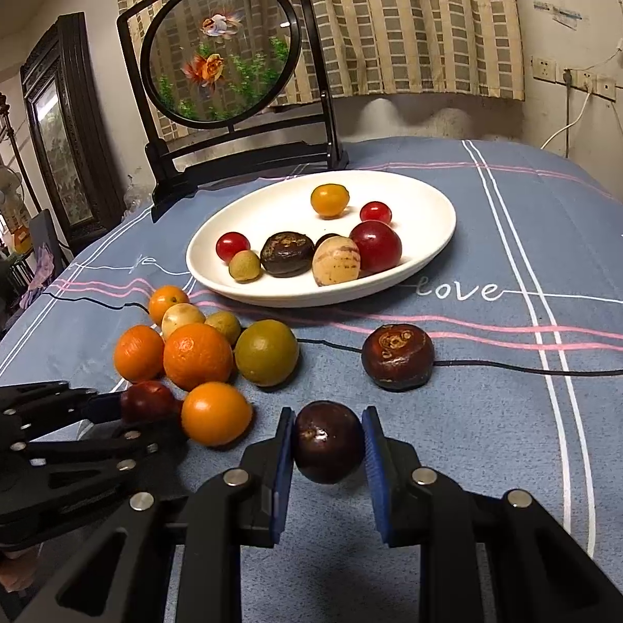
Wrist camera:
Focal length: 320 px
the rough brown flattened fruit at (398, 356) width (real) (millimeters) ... 40
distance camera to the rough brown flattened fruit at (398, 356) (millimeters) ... 165
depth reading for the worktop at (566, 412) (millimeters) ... 133
